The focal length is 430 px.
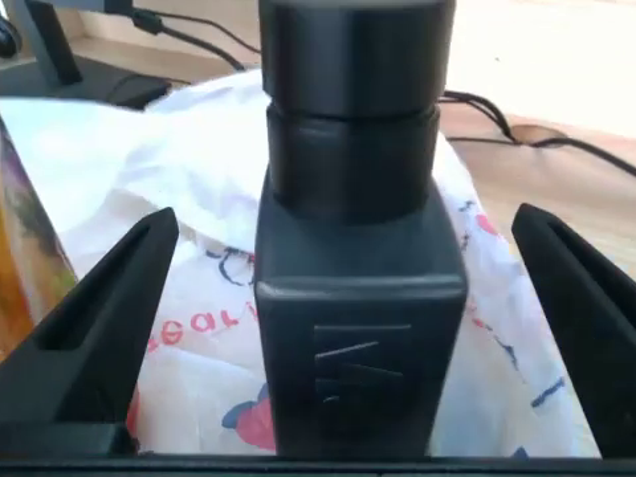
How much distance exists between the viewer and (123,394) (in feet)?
0.28

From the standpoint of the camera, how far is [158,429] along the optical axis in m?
0.14

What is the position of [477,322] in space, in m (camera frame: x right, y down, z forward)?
(0.055, 0.029, 0.150)

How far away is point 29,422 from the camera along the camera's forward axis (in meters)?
0.06

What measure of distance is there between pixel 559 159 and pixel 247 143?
255 millimetres

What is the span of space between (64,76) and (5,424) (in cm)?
44.0

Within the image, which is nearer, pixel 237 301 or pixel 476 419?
pixel 476 419

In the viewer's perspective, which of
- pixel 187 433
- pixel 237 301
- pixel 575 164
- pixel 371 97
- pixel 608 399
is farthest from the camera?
pixel 575 164

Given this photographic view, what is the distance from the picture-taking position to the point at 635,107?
35.3cm

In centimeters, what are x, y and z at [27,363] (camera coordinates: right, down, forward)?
(-4.8, 2.1, 7.0)

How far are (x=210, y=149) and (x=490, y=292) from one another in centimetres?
15.2

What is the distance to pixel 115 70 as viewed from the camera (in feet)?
1.45

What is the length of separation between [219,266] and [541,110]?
13.41 inches

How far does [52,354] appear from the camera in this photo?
72 mm

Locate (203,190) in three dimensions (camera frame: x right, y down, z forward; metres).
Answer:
(-0.057, -0.024, 0.214)

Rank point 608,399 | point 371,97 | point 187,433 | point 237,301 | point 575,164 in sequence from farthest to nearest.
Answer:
point 575,164 → point 237,301 → point 187,433 → point 608,399 → point 371,97

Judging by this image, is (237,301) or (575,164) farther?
(575,164)

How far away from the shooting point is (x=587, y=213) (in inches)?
11.04

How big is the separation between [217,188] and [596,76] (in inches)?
13.18

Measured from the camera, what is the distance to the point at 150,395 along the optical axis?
5.73 inches

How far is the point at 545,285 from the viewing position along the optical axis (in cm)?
10.9

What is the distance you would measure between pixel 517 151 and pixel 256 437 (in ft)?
1.02
